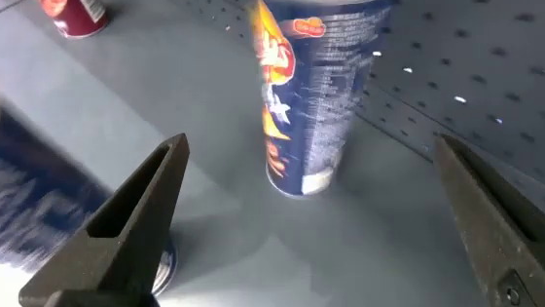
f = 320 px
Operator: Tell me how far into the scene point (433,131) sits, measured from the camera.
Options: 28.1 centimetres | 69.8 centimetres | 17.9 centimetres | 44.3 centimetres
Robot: 28.1 centimetres
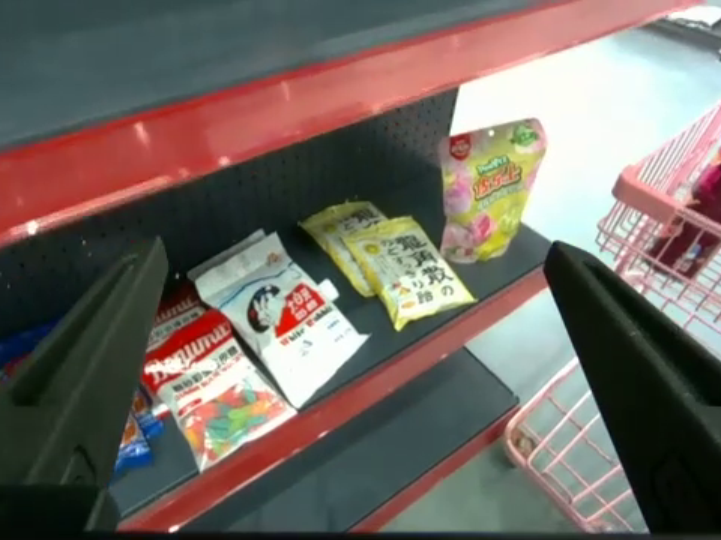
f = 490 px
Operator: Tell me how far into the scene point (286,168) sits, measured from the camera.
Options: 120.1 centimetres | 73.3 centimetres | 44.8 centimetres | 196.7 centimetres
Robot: 73.3 centimetres
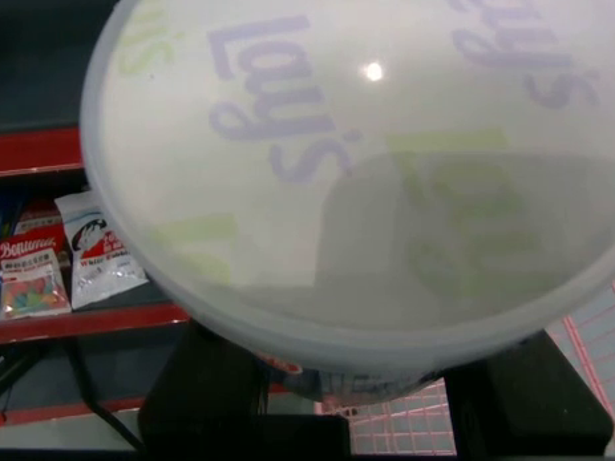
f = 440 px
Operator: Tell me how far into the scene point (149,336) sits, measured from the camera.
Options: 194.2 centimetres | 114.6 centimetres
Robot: 114.6 centimetres
